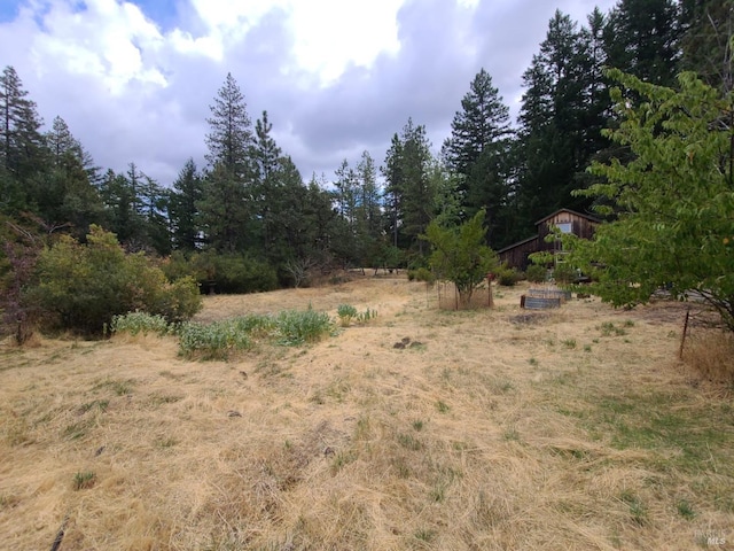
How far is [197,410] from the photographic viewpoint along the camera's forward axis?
3545 mm

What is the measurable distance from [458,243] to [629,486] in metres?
8.07

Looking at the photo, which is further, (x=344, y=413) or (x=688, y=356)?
(x=688, y=356)

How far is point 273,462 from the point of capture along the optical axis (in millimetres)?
2539

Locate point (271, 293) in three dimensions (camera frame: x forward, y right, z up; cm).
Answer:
(1867, -519, -96)

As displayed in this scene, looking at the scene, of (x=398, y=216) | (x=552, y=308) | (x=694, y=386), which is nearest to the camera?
(x=694, y=386)

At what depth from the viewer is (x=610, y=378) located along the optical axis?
4.18m

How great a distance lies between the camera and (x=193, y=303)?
8562 millimetres

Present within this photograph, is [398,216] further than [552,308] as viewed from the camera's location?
Yes

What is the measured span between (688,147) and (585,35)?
3311 centimetres

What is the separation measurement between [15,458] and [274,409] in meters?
2.01

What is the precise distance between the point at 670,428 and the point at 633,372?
62.4 inches

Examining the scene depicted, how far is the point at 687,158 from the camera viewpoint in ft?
9.49

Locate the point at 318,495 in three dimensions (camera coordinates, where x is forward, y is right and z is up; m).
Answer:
(2.17, -0.31, -1.38)

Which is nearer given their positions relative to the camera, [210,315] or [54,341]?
[54,341]

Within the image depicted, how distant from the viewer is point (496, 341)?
619 cm

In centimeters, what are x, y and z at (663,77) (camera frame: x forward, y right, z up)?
(1911, 1644, 1097)

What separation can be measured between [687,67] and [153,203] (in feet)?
122

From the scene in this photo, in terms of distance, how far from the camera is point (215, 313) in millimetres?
11492

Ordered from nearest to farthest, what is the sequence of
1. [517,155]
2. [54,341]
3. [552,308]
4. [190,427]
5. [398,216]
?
[190,427], [54,341], [552,308], [517,155], [398,216]

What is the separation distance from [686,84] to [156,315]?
30.2ft

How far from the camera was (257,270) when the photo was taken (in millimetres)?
19828

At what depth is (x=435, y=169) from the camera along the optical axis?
30.0 metres
